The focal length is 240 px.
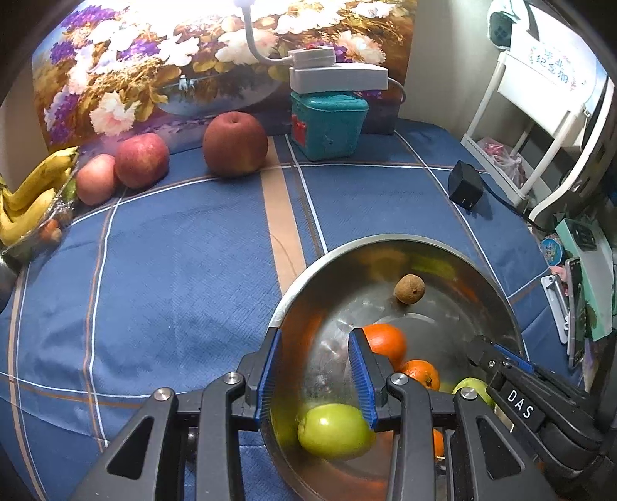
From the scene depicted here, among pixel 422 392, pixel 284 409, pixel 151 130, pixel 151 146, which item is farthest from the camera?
pixel 151 130

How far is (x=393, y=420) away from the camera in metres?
0.063

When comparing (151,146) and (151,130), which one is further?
(151,130)

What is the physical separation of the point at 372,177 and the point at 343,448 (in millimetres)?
281

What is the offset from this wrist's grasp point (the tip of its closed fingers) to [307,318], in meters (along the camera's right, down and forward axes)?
(-0.003, -0.001, 0.037)

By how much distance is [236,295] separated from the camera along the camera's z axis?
18.2 cm

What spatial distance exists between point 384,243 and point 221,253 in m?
0.140

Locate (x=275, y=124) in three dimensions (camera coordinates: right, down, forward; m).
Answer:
(-0.053, -0.211, 0.290)

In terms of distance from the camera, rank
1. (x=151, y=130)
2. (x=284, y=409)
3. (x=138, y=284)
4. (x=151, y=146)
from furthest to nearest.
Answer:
(x=151, y=130) > (x=151, y=146) > (x=138, y=284) > (x=284, y=409)

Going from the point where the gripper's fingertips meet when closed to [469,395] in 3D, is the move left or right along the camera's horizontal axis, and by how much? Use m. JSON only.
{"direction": "right", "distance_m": 0.056}

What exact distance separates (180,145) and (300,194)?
0.204 metres

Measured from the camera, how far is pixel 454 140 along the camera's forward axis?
0.393m

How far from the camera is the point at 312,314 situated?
170mm

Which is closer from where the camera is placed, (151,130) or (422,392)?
(422,392)

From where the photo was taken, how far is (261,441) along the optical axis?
131 millimetres

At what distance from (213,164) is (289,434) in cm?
26.0

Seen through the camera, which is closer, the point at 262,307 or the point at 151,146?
the point at 262,307

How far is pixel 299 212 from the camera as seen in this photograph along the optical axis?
0.750ft

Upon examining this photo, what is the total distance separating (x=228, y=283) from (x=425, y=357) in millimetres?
178

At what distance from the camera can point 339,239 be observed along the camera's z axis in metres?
0.218

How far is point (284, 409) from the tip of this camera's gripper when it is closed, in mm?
57

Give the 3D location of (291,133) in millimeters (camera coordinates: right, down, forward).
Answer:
(-28, -190, 287)

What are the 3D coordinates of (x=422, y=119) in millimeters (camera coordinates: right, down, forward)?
(243, -335, 403)

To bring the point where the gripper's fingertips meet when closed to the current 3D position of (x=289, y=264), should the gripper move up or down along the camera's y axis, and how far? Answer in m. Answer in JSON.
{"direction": "up", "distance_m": 0.041}

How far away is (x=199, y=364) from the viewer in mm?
153

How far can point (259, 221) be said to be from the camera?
8.62 inches

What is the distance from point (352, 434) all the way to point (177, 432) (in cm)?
9.6
